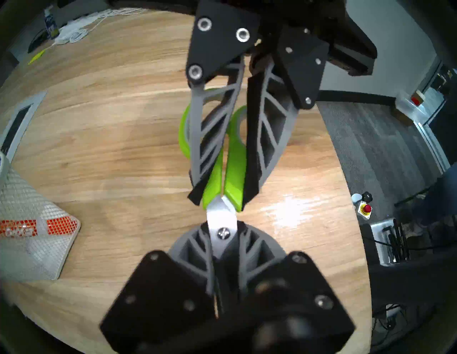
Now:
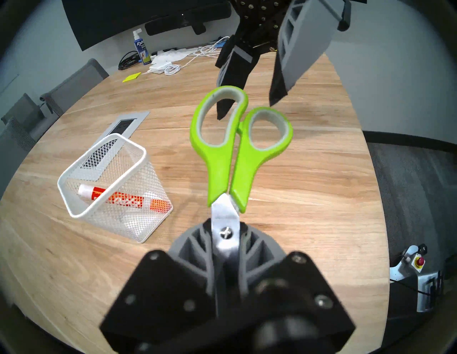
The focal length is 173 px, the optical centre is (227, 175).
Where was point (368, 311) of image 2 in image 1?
[350, 301]
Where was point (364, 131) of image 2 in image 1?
hidden
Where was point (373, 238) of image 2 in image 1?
[339, 213]
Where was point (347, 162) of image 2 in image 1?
[296, 125]
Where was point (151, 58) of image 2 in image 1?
[60, 30]
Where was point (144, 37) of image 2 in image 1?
[54, 12]
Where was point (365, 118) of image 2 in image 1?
hidden
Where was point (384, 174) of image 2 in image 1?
hidden
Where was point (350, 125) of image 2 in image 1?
hidden
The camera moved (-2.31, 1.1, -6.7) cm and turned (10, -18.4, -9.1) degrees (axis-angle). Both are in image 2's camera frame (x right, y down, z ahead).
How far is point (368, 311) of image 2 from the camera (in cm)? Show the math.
In image 1: (350, 301)
Lens distortion: too large to triangulate
Depth: about 13.6 cm
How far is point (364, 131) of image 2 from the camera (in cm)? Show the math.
In image 1: hidden, so can't triangulate
Depth: about 117.2 cm
